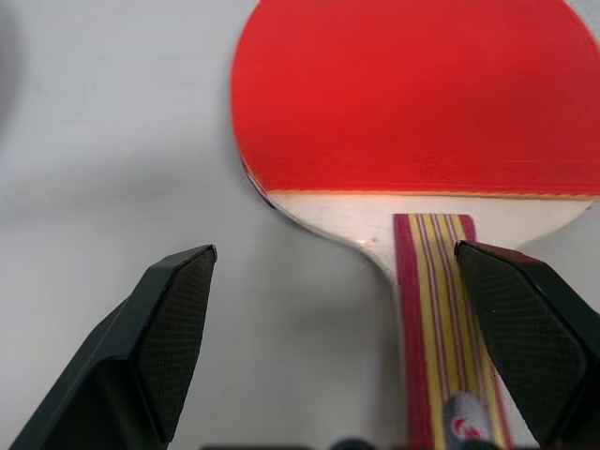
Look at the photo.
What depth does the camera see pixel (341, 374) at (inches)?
about 4.5 in

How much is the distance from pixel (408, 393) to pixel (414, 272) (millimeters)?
about 34 mm

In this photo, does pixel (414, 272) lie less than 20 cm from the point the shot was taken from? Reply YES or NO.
YES

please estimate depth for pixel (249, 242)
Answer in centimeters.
about 13.6 cm

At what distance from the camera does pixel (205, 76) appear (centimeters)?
about 16.9 cm

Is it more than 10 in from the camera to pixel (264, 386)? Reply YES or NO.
NO

